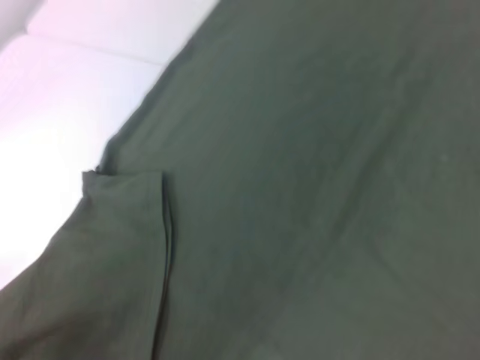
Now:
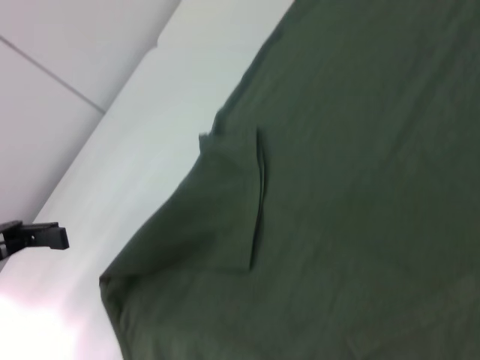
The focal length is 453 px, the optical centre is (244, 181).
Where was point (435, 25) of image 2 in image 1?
[384, 82]
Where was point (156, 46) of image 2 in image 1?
[25, 32]
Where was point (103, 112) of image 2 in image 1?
out of view
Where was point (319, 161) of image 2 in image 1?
[245, 232]
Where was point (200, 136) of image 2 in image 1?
[84, 172]
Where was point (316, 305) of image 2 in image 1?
out of view
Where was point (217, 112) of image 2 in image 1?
[109, 141]
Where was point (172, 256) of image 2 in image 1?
[34, 342]
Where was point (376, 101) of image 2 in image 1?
[316, 165]
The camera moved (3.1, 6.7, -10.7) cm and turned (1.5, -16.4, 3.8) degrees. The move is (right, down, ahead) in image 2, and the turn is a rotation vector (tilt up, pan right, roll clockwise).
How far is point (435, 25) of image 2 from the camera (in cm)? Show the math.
Same point in image 1: (384, 82)
Lens distortion: small
Without the rotation = (384, 82) rotated by (-1.5, 16.4, -3.8) degrees = (535, 66)
Parallax in x = 535 − 435 = 100 px
Pixels from centre = 535 − 244 = 291 px
Depth = (focal length × move right − pixels from centre × move ahead) / parallax = (453 × 3.1 − 291 × (-10.7)) / 100 = (1404.3 − (-3113.7)) / 100 = 4518 / 100 = 45.2 cm
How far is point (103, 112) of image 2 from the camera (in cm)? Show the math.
Same point in image 1: out of view, so can't triangulate
Depth by eye ≈ 86.1 cm
